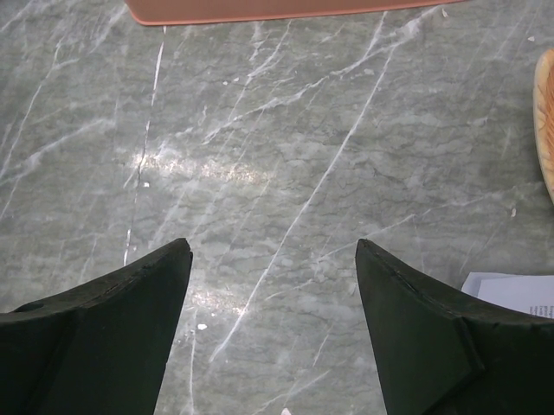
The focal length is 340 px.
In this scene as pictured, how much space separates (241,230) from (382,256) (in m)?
0.205

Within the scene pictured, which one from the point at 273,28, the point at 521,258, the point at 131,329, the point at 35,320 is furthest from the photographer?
the point at 273,28

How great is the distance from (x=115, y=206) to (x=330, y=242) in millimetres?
205

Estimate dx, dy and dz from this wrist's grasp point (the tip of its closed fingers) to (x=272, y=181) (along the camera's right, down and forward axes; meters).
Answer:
(-0.005, -0.040, 0.160)

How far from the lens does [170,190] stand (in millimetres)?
318

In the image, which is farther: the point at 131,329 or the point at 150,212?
the point at 150,212

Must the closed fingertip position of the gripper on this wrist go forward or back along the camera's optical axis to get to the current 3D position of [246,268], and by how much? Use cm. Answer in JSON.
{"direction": "forward", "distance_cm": 15.9}

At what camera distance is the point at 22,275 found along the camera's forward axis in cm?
33.0

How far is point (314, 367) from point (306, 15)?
1.042ft

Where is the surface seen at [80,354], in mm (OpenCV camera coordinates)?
(-43, 31, 70)

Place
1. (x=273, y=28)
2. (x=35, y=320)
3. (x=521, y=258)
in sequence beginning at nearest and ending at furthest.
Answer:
(x=35, y=320) < (x=521, y=258) < (x=273, y=28)

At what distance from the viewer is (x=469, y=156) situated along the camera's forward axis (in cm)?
29.2

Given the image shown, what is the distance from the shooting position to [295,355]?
300mm

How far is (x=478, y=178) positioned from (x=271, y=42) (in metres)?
0.221

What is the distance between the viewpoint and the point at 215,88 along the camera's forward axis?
1.044 feet

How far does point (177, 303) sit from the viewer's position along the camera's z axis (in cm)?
13.1

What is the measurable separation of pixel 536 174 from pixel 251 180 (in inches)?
9.65

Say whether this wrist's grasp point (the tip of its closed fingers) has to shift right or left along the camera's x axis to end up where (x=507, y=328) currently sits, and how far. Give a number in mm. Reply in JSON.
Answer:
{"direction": "right", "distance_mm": 38}

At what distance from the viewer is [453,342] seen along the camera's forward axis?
2.49 inches

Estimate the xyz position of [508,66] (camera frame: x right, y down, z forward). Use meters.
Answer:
(0.195, -0.122, 0.293)

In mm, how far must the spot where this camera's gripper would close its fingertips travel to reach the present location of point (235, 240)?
166

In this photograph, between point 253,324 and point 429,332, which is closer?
point 429,332

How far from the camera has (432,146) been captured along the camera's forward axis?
0.971 feet

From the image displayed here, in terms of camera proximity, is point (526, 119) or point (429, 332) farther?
point (526, 119)

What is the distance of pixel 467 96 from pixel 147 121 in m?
0.293

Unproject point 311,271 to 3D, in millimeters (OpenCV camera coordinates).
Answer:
(24, 58, 302)

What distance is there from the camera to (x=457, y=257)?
29.0cm
